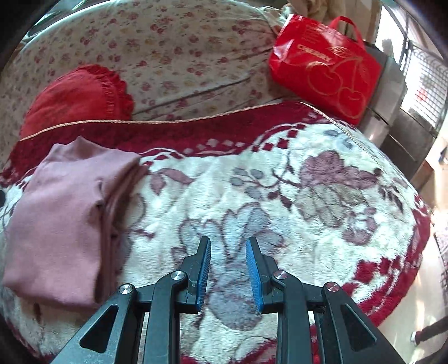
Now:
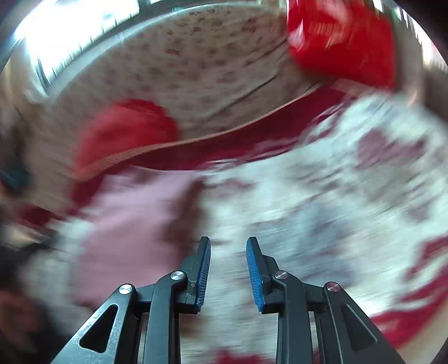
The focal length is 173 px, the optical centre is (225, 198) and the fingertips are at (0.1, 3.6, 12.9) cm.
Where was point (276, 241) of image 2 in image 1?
[213, 241]
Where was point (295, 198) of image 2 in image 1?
[232, 201]
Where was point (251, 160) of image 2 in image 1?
[194, 154]
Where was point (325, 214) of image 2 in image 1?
[264, 222]
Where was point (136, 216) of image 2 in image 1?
[72, 191]
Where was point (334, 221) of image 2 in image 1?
[273, 230]
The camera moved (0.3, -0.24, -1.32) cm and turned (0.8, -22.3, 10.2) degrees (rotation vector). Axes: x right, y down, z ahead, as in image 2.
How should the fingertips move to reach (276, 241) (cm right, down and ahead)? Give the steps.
Same point in image 1: (213, 241)
Lens distortion: too large to triangulate
Depth ≈ 19.1 cm
Right of the camera ≈ 5.9 cm
Down from the camera ≈ 5.0 cm
From the fingertips = (right, down, depth) - fingertips = (5.9, 5.0, 19.1) - (0.1, 3.6, 12.9) = (5.8, 1.4, 6.2) cm
Is that point where the fingertips would close? no
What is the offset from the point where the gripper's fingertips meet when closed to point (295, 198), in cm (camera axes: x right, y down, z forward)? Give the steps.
Same point in image 1: (232, 201)
Lens distortion: too large to triangulate
Depth ≈ 21.9 cm
Right of the camera ≈ 9.4 cm
Down from the camera ≈ 0.0 cm
From the fingertips = (right, down, depth) - fingertips = (9.4, 0.0, 21.9) - (0.1, 3.6, 12.9) = (9.3, -3.6, 9.0) cm
Is that point where the fingertips would close? no
